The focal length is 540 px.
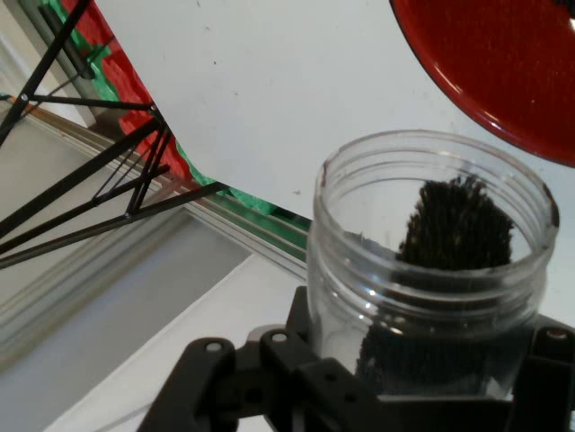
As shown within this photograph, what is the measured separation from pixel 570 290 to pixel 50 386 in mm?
810

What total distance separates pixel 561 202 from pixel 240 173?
0.43 metres

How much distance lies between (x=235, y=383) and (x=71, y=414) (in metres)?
0.80

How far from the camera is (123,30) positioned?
67.5cm

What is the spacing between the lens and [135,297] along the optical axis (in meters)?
0.98

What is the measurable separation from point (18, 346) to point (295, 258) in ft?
1.90

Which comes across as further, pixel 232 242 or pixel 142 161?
pixel 142 161

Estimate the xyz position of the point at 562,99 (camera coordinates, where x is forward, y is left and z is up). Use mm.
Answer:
(226, -113, 48)

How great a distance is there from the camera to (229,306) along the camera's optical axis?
86.5 cm

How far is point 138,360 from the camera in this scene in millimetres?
848

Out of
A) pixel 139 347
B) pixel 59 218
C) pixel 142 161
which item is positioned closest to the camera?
pixel 139 347

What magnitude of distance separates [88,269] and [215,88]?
60.7cm

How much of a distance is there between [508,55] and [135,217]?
65.4 cm

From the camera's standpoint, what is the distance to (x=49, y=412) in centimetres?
84.0

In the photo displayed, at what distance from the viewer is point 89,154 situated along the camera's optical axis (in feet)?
5.55

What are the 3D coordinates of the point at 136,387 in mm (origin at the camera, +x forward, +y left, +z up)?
(807, 222, -252)

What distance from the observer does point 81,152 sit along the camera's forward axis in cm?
176.8

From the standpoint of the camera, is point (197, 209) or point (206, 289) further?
point (197, 209)

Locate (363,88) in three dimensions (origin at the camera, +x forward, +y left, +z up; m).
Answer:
(0.383, -0.054, 0.090)

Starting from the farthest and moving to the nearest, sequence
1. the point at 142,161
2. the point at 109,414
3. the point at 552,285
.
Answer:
the point at 142,161 → the point at 109,414 → the point at 552,285

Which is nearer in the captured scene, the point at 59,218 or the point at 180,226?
the point at 59,218

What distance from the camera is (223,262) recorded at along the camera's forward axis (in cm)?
96.3

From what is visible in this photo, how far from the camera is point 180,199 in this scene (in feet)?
2.65
